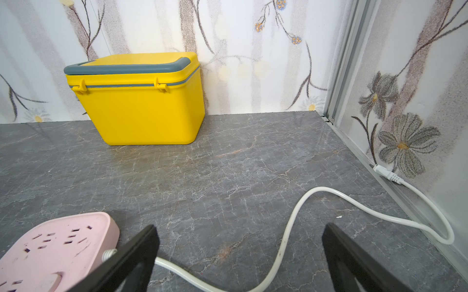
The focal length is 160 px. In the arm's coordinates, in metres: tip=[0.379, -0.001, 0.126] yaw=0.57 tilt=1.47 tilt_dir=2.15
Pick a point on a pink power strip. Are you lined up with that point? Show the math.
Pink power strip: pixel (54, 248)
Spot straight below the gripper: below the picture
Error right in the picture ≈ -0.203 m
Error up in the picture ≈ 0.037 m
Picture right, in the arm's axes = (cos(yaw), sin(yaw)) = (cos(0.57), sin(0.57)) = (0.842, 0.540)
Picture up, in the arm's axes = (-sin(yaw), cos(yaw)) = (-0.540, 0.842)
Move = error right × picture right + error up × picture up = -0.203 × (0.842, 0.540) + 0.037 × (-0.540, 0.842) = (-0.191, -0.078) m
Goal = tip + move = (0.379, -0.001) + (-0.191, -0.078) = (0.188, -0.079) m
Distance to move = √((-0.191)² + (-0.078)²) = 0.206 m
Lined up (within 0.02 m)? 0.206 ≥ 0.02, so no
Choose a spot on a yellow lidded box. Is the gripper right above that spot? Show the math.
Yellow lidded box: pixel (139, 101)
Spot straight below the gripper: below the picture
Error right in the picture ≈ -0.189 m
Error up in the picture ≈ 0.245 m
Picture right, in the arm's axes = (cos(yaw), sin(yaw)) = (cos(0.57), sin(0.57)) = (0.842, 0.540)
Picture up, in the arm's axes = (-sin(yaw), cos(yaw)) = (-0.540, 0.842)
Move = error right × picture right + error up × picture up = -0.189 × (0.842, 0.540) + 0.245 × (-0.540, 0.842) = (-0.291, 0.104) m
Goal = tip + move = (0.379, -0.001) + (-0.291, 0.104) = (0.088, 0.103) m
Distance to move = √((-0.291)² + 0.104²) = 0.309 m
Lined up (within 0.02 m)? 0.309 ≥ 0.02, so no
